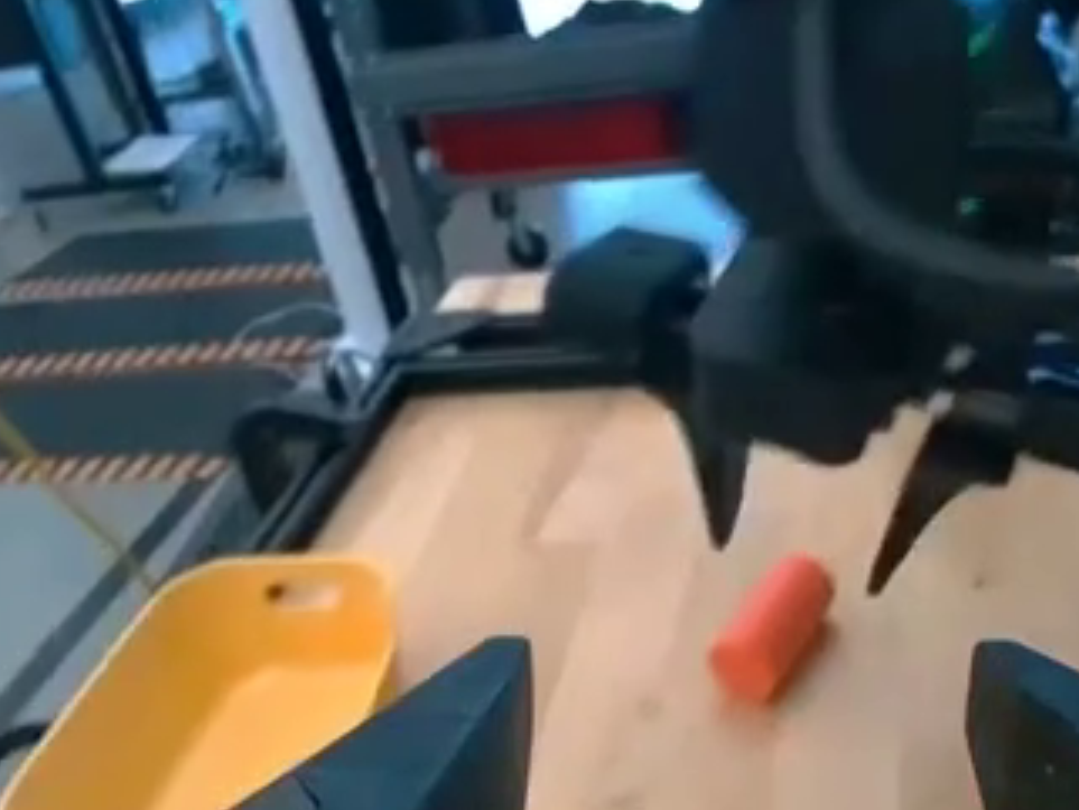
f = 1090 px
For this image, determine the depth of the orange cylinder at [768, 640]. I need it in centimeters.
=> The range from the camera to the orange cylinder at [768, 640] is 42.7 cm.
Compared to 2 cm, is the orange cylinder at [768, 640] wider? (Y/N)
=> Y
